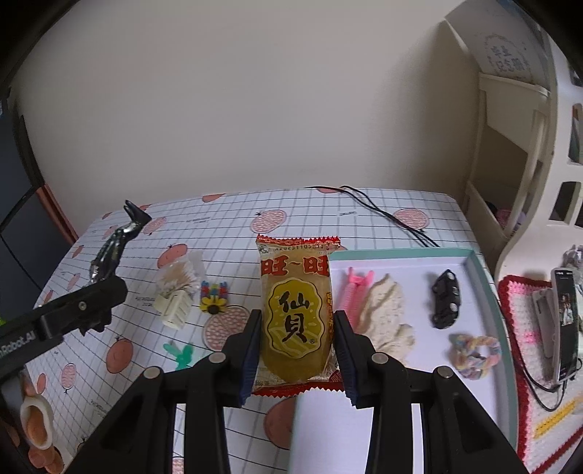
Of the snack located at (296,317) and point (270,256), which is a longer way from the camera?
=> point (270,256)
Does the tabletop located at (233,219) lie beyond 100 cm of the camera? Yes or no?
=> no
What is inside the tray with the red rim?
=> The tray's rim is green, not red, and it holds a few small objects, including a black one and a pink one.
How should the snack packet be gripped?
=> Gently, to avoid crushing it.
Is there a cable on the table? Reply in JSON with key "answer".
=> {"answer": "yes"}
